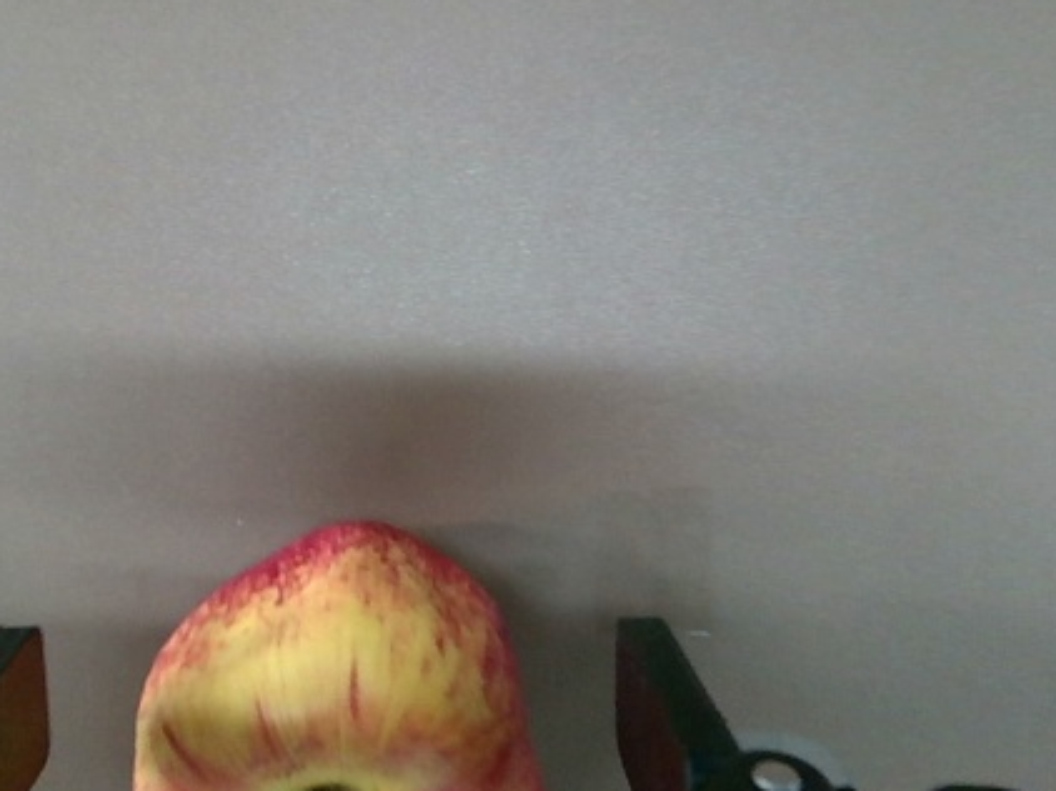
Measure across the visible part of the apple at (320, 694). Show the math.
Real size ~ 6.2 cm
Endpoints: (143, 694), (521, 694)
Apparent size = 521 - 143 = 378 px
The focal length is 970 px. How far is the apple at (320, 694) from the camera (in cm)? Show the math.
Distance = focal length * real size / apparent size = 970 * 6.2 / 378 = 15.9 cm
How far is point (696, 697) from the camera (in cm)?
12.4
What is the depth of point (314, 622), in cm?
15.4
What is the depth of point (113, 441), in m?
0.207
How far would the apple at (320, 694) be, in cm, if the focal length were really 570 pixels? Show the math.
Distance = focal length * real size / apparent size = 570 * 6.2 / 378 = 9.3 cm
